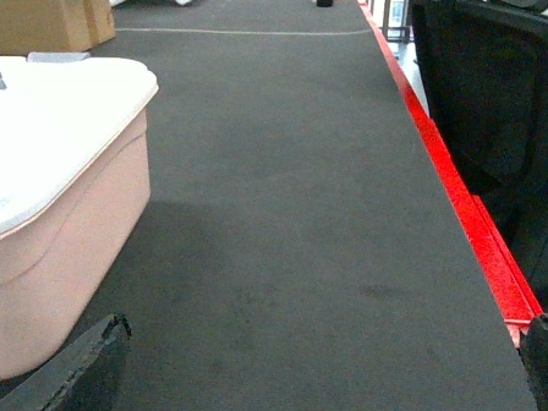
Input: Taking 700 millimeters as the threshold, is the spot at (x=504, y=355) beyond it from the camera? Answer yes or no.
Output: No.
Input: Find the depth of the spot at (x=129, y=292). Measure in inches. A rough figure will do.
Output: 17 inches.
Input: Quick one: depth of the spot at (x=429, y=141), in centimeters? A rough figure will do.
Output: 75 centimeters.
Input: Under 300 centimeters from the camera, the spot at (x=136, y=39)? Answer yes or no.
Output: Yes.
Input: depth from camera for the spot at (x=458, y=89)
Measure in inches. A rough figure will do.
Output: 40 inches.
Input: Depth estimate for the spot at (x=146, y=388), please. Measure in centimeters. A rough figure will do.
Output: 35 centimeters.
